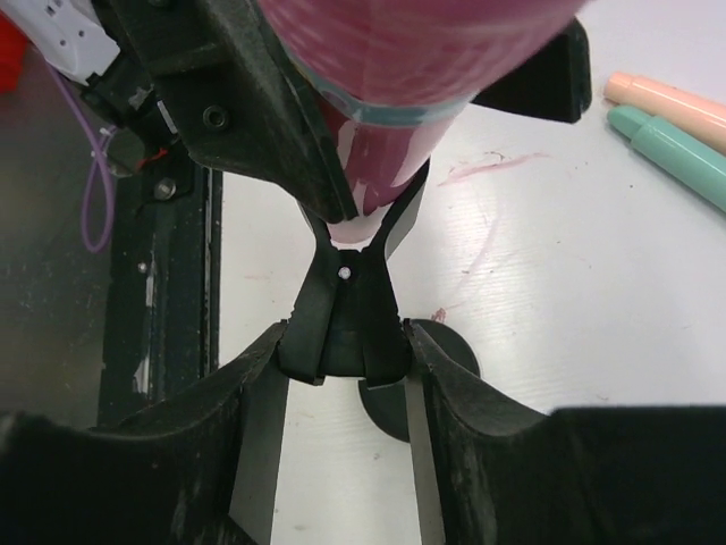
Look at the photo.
From where this photo was taken, how far away is the clip at (346, 295) (centimetres)? Answer in a sentence.
=> I'd estimate 13.3 cm.
Looking at this photo, is the spot at pixel (268, 408) or the spot at pixel (251, 282) farther from where the picture was taken? Answer in a sentence.
=> The spot at pixel (251, 282), it's more distant.
Need to know how much deeper the spot at pixel (477, 145) is than the spot at pixel (395, 503). In centimetres, please. Tell me briefly.
=> Estimated 8.3 cm.
What depth does the camera see the spot at pixel (81, 235) at (centimetres)? Tell me briefly.
=> Roughly 56.6 cm from the viewpoint.
Can you tell me which is farther away, the spot at pixel (629, 342) or the spot at pixel (14, 176)? Answer in a sentence.
=> The spot at pixel (14, 176) is further away.
Length of the straight line joining the spot at pixel (268, 408) and the clip at (346, 295) (centimetres)? Tell me briefly.
=> Just about 4.1 cm.
How far is the spot at pixel (395, 503) away from the spot at pixel (629, 342) (centimetres)? Tell me briefly.
=> Straight line: 24.3 cm.
